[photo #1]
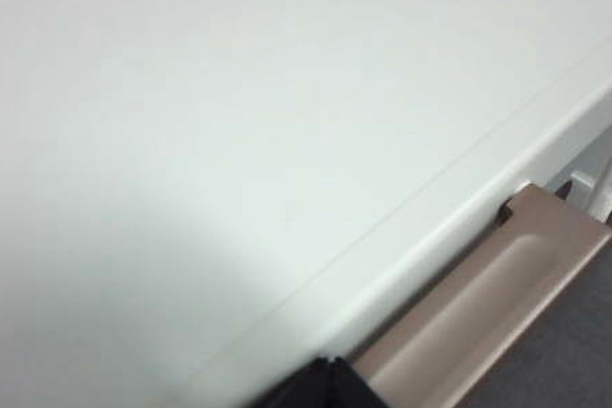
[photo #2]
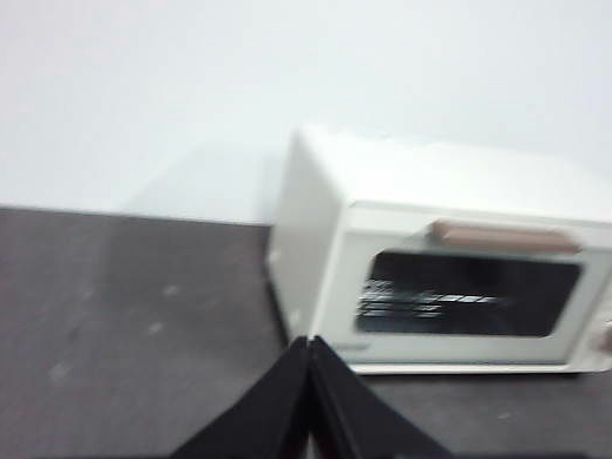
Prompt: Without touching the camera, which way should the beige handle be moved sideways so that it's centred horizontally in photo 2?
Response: left

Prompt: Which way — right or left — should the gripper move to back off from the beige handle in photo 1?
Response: left

